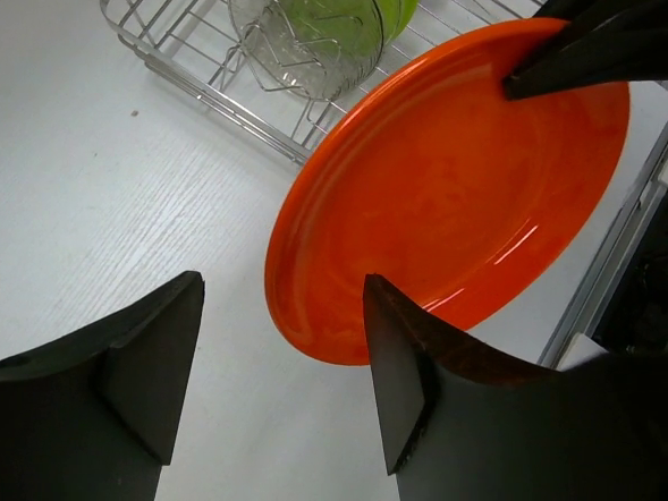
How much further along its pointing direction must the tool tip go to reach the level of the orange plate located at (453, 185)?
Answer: Approximately 5.1 centimeters
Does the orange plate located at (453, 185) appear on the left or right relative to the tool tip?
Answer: Right
